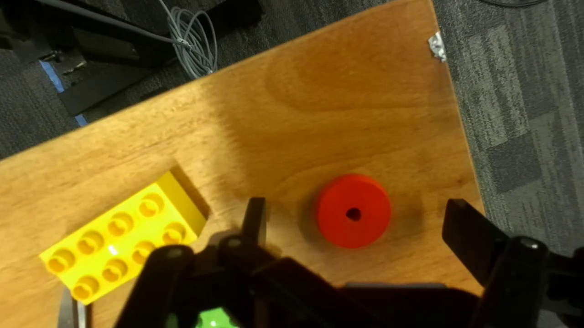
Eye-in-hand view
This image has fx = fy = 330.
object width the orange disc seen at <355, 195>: 0.04 m
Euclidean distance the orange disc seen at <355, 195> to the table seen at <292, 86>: 0.06 m
